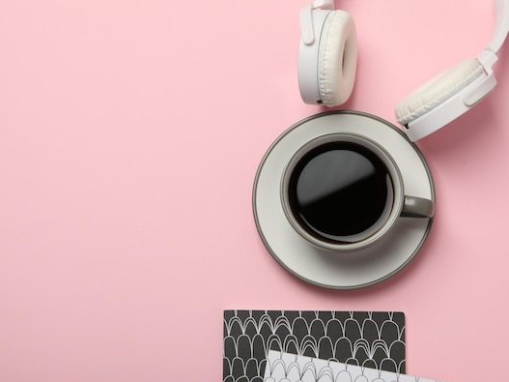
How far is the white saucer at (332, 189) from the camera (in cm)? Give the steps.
Endpoints: (251, 200), (435, 200)
True size ~ 23.0 cm
Size in the image = 435 - 251 = 184 px
Focal length ~ 630 px
Distance from the camera = focal length * true size / size in the image = 630 * 23.0 / 184 = 78.8 cm
